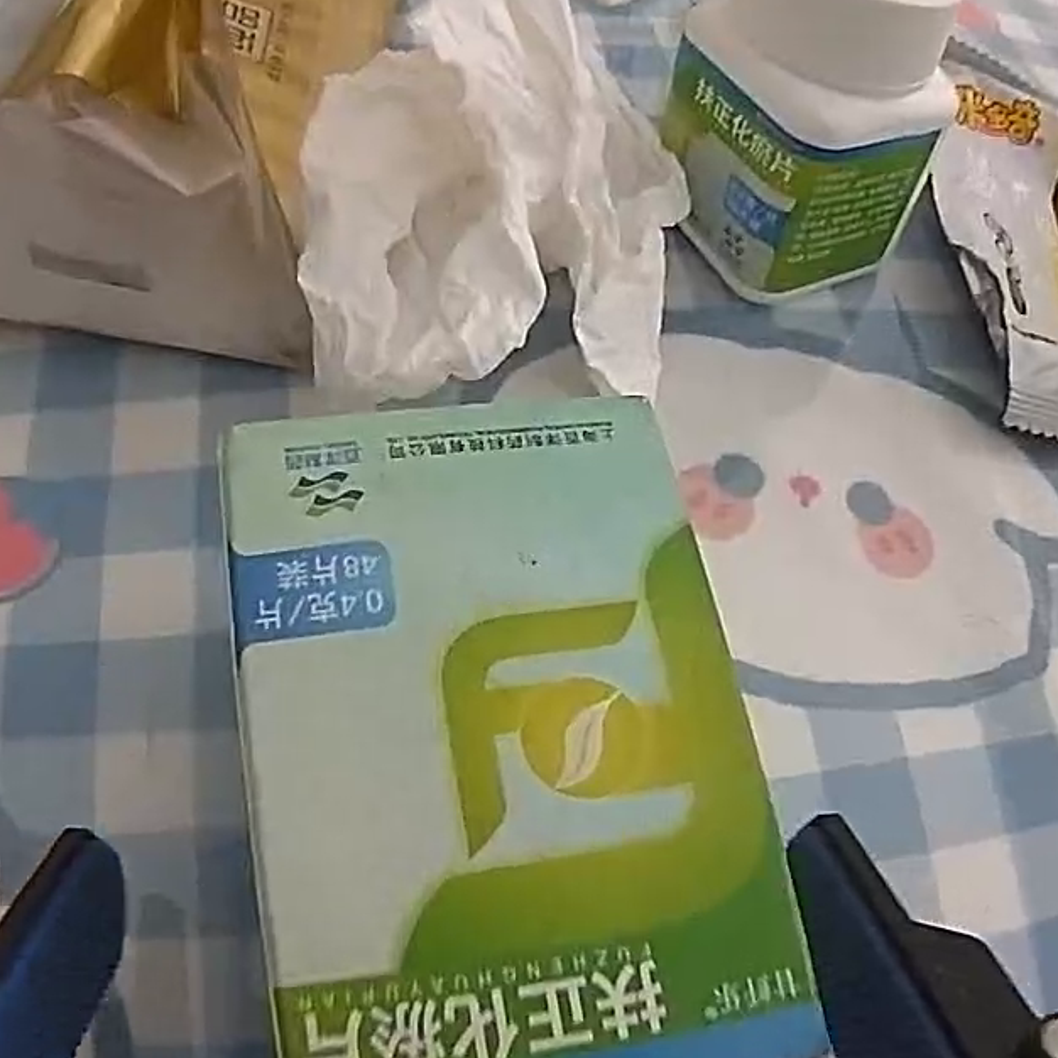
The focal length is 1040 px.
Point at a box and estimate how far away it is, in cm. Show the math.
Position in the image: (521, 872)
Edges: (252, 817), (755, 755)
Apparent size = sqrt((755 - 252)^2 + (817 - 755)^2) = 507 px
Actual size: about 4.7 cm
Distance from the camera = focal length * actual size / apparent size = 1040 * 4.7 / 507 = 9.6 cm
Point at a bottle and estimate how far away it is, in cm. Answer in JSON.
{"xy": [812, 102], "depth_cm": 14.7}
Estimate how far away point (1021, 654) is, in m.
0.155
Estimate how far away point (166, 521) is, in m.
0.160
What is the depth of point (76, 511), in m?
0.160
